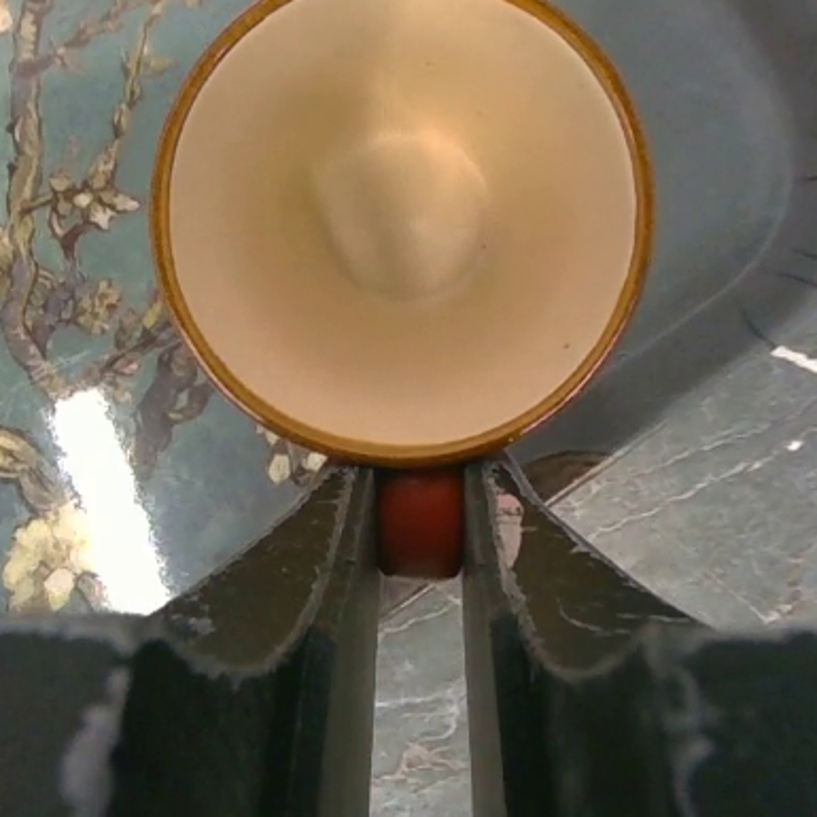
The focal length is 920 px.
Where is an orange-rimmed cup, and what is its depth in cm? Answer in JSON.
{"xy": [402, 202], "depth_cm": 11.7}
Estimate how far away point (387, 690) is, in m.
0.195
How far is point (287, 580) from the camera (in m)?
0.086
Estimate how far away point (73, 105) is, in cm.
17.9
